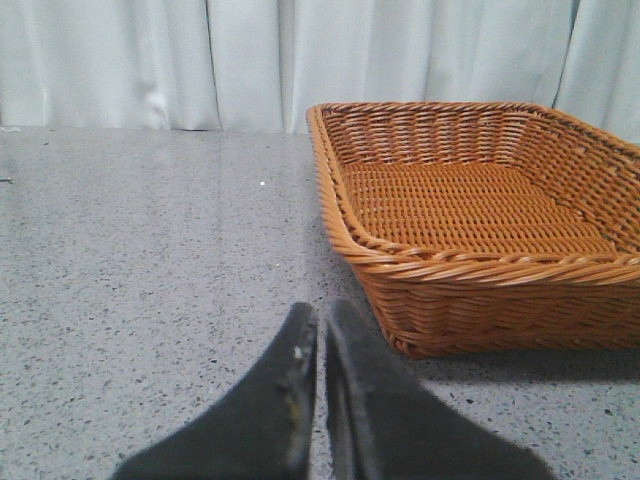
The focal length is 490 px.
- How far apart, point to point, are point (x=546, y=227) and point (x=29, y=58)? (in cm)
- 61.0 cm
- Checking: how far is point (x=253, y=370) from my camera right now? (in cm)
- 8.3 cm
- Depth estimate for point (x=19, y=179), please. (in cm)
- 46.0 cm
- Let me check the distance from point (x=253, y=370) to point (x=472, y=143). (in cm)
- 46.3 cm
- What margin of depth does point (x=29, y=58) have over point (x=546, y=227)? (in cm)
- 24.6 cm
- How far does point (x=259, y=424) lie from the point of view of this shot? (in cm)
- 6.4 cm
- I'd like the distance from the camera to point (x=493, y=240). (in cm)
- 34.1 cm
